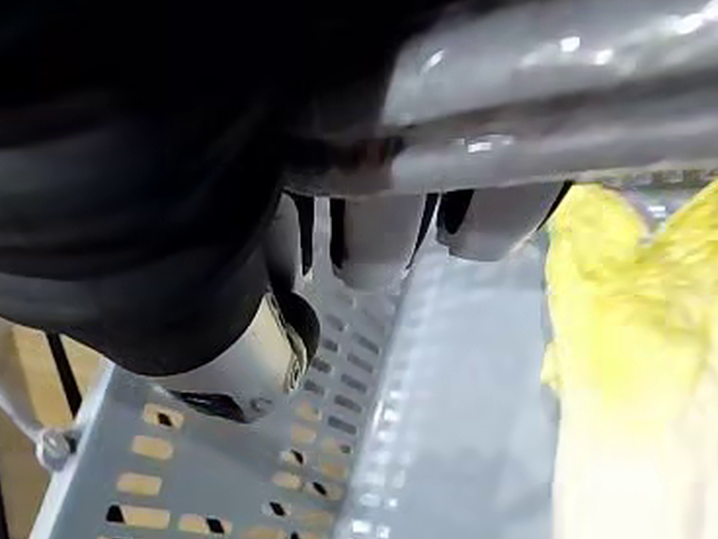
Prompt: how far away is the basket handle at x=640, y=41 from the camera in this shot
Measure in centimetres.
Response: The camera is 5.8 centimetres from the basket handle at x=640, y=41.

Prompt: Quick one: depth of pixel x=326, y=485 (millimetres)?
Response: 335 millimetres.

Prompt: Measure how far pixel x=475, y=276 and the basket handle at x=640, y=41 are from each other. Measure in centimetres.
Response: 31.3 centimetres or so.

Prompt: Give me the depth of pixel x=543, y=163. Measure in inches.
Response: Estimated at 2.7 inches.

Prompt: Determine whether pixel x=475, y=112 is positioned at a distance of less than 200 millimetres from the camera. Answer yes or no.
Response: Yes

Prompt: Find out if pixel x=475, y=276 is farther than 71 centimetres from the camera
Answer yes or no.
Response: No

